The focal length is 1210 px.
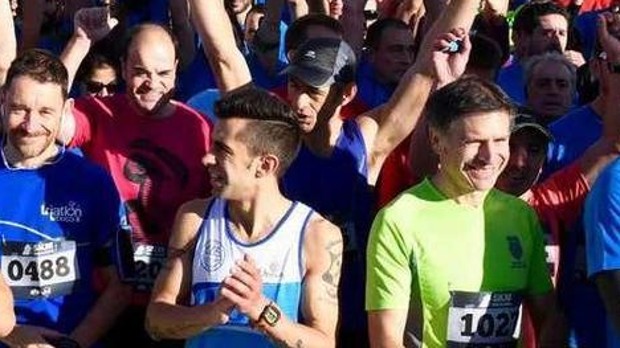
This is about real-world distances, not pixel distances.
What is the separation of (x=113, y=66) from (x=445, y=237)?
2456 millimetres

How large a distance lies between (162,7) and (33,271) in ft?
7.86

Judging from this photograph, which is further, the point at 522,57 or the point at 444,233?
the point at 522,57

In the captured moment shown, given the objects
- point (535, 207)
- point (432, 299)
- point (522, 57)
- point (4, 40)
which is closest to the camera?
point (432, 299)

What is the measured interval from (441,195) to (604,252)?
1.78ft

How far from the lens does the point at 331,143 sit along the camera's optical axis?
4.28 meters

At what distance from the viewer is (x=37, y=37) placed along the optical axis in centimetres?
633

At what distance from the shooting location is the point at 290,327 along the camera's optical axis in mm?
3366

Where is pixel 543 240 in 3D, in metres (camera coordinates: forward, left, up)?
(3.64, -0.70, -0.20)

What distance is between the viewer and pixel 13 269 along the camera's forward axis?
4112mm

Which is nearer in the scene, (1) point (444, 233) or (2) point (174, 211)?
(1) point (444, 233)

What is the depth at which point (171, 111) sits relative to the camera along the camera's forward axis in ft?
14.9

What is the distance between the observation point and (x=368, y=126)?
14.3ft

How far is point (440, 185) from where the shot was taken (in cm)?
358

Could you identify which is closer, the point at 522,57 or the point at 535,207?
the point at 535,207

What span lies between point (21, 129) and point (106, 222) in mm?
437

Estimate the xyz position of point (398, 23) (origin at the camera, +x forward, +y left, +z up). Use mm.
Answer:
(5571, -405, 694)

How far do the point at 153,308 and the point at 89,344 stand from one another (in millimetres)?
602

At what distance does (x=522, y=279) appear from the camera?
356cm

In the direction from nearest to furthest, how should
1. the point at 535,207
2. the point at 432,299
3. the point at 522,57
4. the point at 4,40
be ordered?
the point at 432,299
the point at 535,207
the point at 4,40
the point at 522,57

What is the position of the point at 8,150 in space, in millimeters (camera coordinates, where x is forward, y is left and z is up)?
(4185, 1037, 82)

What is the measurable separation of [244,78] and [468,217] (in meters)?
1.38

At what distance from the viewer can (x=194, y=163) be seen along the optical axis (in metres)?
4.46
